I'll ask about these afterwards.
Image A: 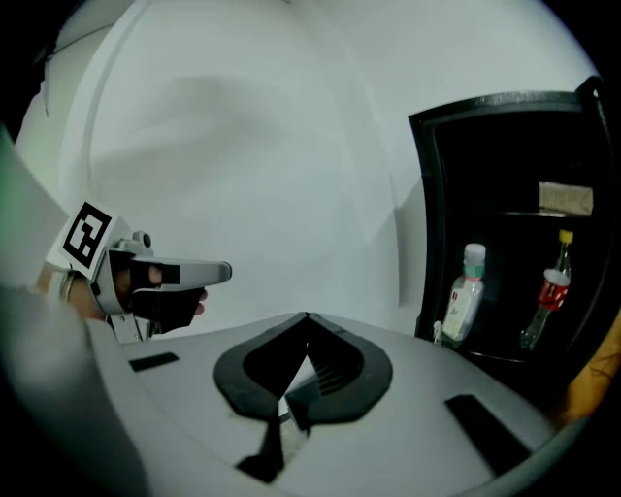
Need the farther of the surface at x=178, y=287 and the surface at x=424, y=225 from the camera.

The surface at x=424, y=225 is the more distant one.

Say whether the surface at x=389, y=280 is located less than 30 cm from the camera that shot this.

Nope.

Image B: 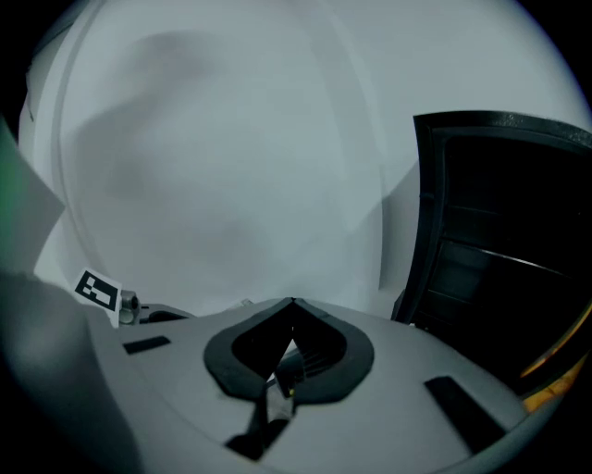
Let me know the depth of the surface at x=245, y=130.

Approximately 31.6 cm.

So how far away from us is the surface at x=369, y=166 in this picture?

45.3 cm or so.

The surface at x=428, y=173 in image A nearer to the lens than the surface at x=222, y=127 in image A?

Yep.

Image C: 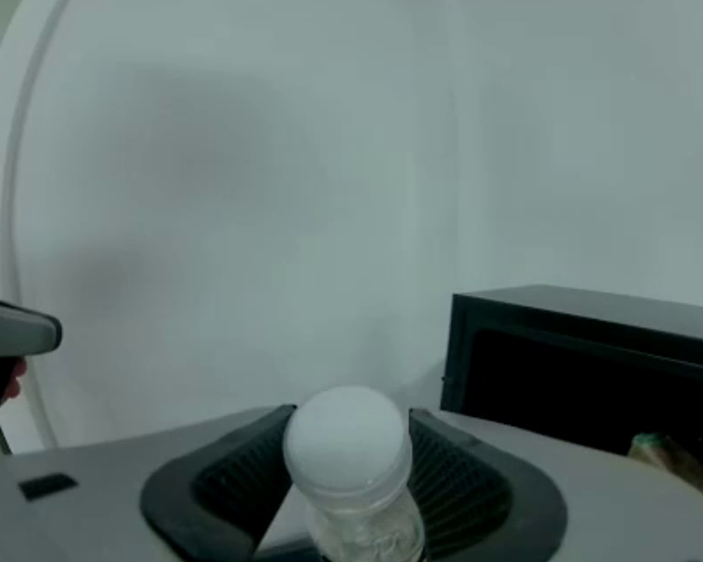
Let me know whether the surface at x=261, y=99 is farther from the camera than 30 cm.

Yep.

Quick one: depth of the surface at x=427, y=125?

67.3 cm or so.

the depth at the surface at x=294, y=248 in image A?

46.3 cm or so.

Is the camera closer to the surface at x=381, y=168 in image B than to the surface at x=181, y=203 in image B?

Nope.

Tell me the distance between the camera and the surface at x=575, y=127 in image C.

It's about 40.9 cm away.

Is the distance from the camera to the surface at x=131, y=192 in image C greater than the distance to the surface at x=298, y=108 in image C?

Nope.

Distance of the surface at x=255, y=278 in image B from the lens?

It's about 41.9 cm away.

